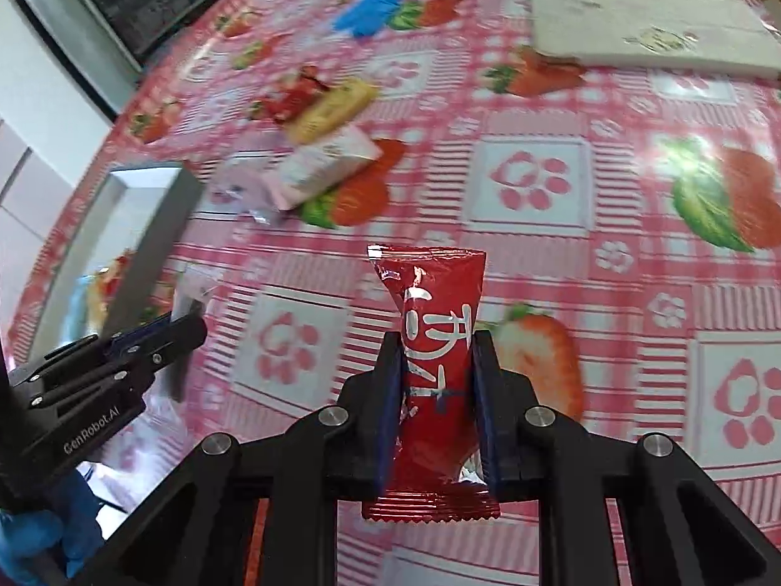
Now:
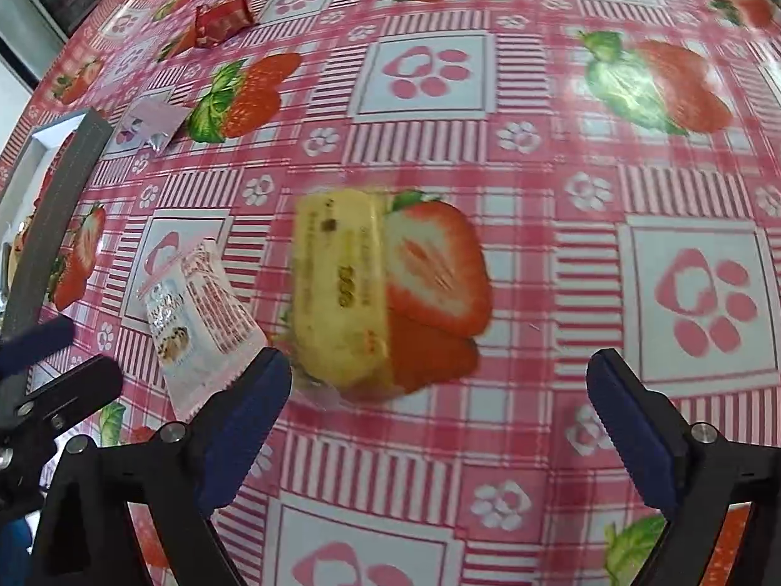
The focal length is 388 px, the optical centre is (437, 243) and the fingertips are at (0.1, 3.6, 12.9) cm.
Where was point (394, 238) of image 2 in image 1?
[508, 347]
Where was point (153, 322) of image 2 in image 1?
[270, 395]
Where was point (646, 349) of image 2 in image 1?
[701, 443]
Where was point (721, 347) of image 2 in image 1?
[759, 440]
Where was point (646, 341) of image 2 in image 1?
[702, 437]
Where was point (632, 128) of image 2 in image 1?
[707, 247]
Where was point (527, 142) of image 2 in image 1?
[620, 262]
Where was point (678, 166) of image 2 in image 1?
[742, 284]
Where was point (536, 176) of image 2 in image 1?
[627, 295]
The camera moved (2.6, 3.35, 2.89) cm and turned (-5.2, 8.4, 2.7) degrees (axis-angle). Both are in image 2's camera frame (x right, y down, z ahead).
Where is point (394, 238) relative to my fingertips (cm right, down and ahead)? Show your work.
In image 1: (508, 347)
Lens distortion: small
Corrected for the turn = (508, 347) rotated by (5.2, -8.4, -2.7) degrees = (453, 307)
Disparity in y = 307 - 238 = 69 px
Pixels from centre = 307 - 243 = 64 px
Depth = (focal length * move down - pixels from centre * move ahead) / disparity = (388 * 3.35 - 64 * 2.89) / 69 = (1299.8 - 184.96) / 69 = 1114.84 / 69 = 16.2 cm
Right of the camera = (x - centre x) * depth / focal length = (394 - 437) * 16.2 / 388 = -1.8 cm
Down from the camera = (y - centre y) * depth / focal length = (238 - 243) * 16.2 / 388 = -0.2 cm
From the fingertips = (right, down, depth) - fingertips = (-1.8, -0.2, 16.2) - (0.1, 3.6, 12.9) = (-1.9, -3.8, 3.3) cm
Between the fingers? no
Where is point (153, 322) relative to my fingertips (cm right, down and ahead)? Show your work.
In image 1: (270, 395)
Lens distortion: too large to triangulate
Depth by eye ≈ 14.2 cm
Right of the camera ≈ -13.3 cm
Down from the camera ≈ 3.7 cm
From the fingertips = (right, down, depth) - fingertips = (-13.3, 3.7, 14.2) - (0.1, 3.6, 12.9) = (-13.4, 0.1, 1.3) cm
Between the fingers? no
